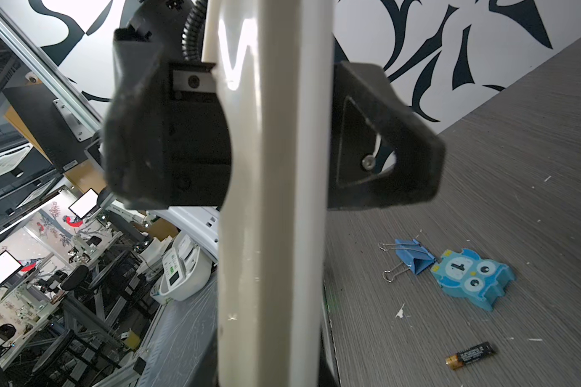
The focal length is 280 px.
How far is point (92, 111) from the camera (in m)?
0.691
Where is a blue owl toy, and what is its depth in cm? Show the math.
Pixel: (471, 276)
Edges: (462, 297), (479, 256)
Apparent size = √((479 - 462)² + (297 - 256)²) = 44 px
Real size ≈ 5.0 cm
Distance = focal length × real size / apparent size = 280 × 5.0 / 44 = 31.8 cm
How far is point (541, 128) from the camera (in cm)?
42.4
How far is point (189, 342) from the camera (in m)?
0.639
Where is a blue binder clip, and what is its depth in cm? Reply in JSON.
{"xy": [415, 257], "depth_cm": 39.4}
